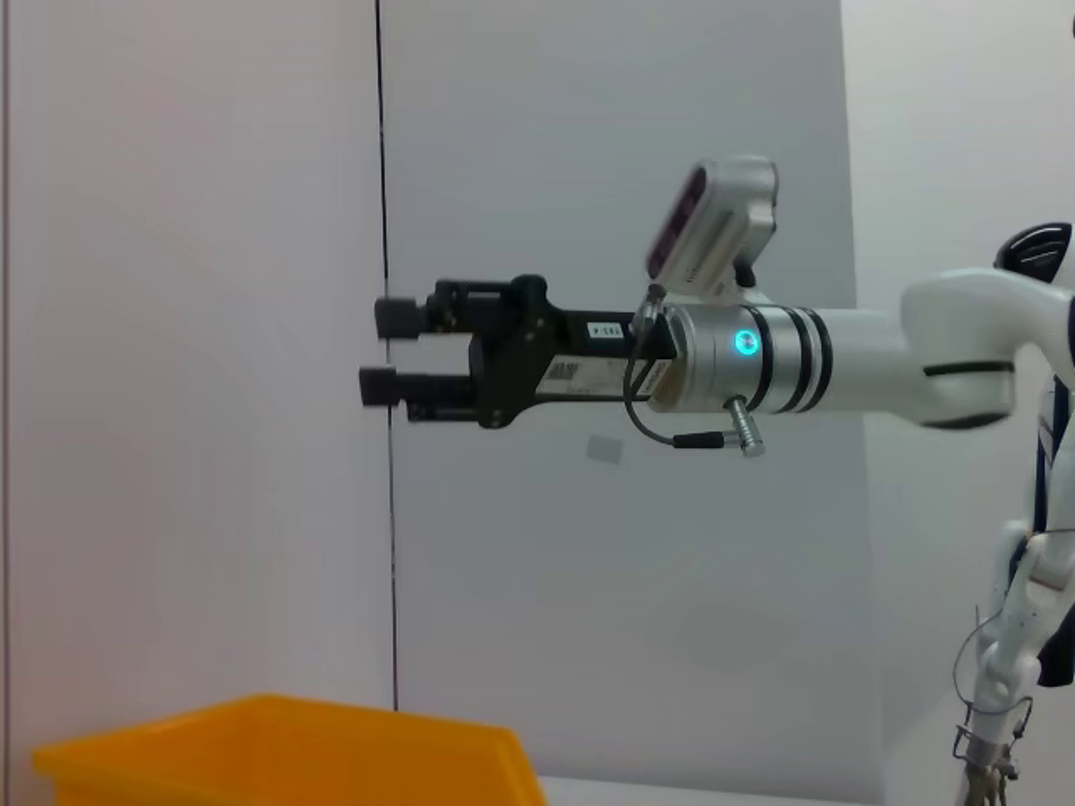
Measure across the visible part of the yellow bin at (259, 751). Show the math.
True size ~ 22.5 cm
Opposite edges: (41, 750), (521, 750)
Apparent size = 521 - 41 = 480 px
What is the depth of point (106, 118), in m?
0.62
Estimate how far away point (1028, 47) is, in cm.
219.6
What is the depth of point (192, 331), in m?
0.68
